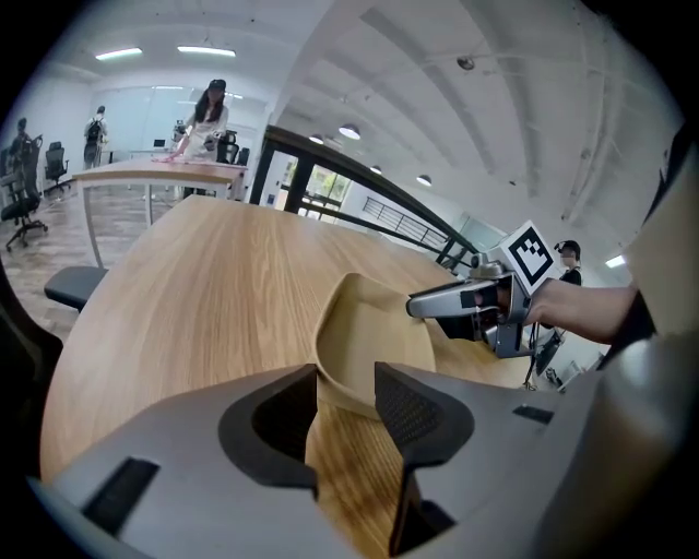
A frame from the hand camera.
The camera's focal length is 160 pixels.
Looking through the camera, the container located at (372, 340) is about 168 mm away.
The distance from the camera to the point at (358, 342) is 160 mm.
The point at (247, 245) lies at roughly 269 mm from the camera.
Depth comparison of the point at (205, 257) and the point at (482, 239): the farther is the point at (482, 239).
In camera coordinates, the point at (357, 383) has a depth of 132 mm.
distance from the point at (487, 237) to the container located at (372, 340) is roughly 6799 mm
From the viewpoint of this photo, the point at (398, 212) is 6409 mm away.
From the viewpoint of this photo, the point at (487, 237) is 4636 mm away.
